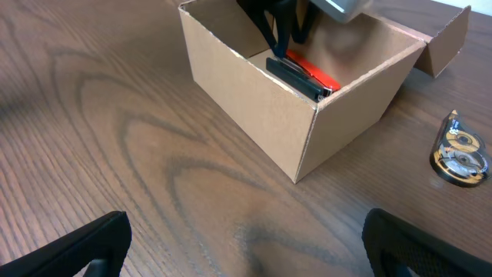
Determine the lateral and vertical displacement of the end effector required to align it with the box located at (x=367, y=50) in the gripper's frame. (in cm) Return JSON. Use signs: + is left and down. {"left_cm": -12.4, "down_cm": -4.7}
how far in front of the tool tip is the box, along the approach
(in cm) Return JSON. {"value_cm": 19.3}
